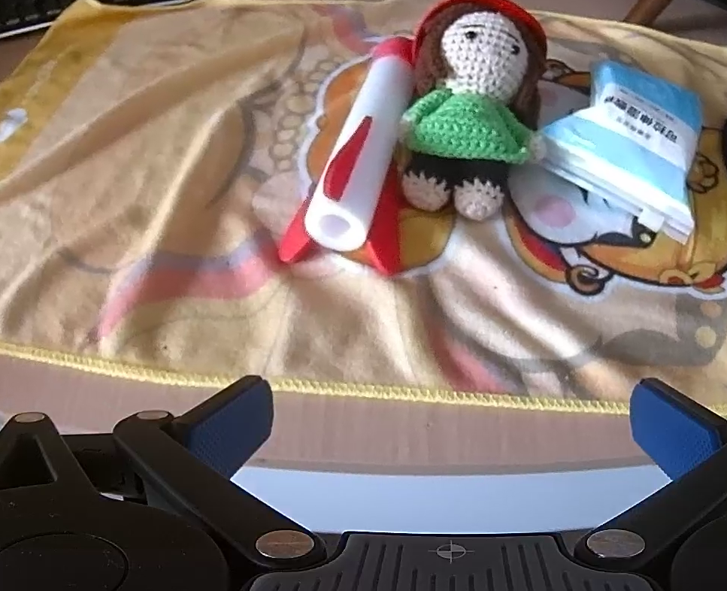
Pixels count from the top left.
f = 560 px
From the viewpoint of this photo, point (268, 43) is 35 centimetres away.
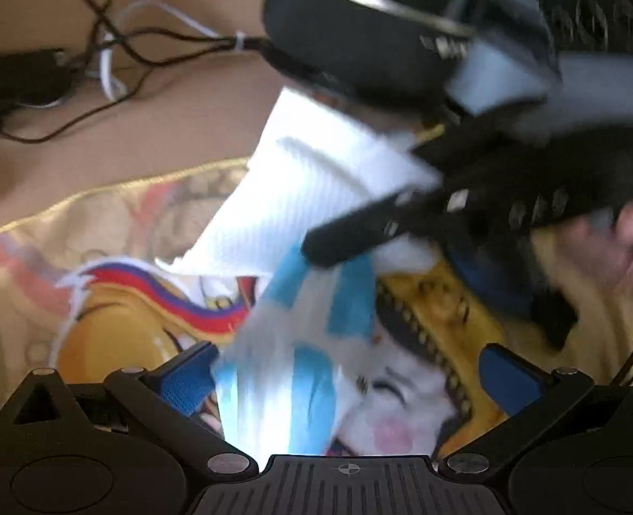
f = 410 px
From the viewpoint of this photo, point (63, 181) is 24 centimetres away.
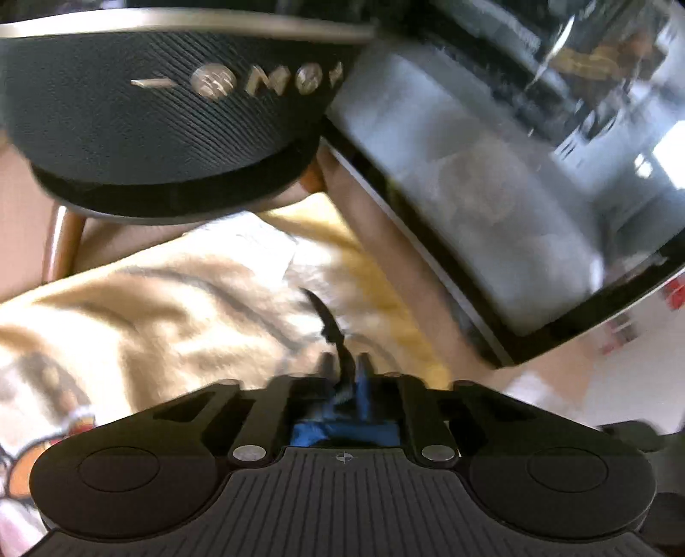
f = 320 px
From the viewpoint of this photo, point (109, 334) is 14 centimetres away.
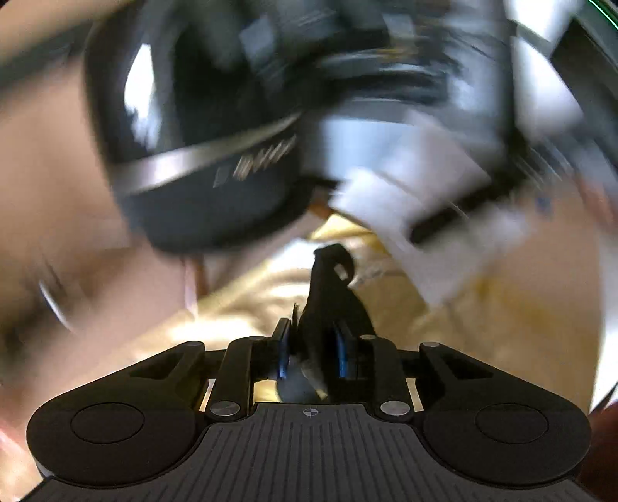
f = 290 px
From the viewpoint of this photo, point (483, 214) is 15 centimetres away.
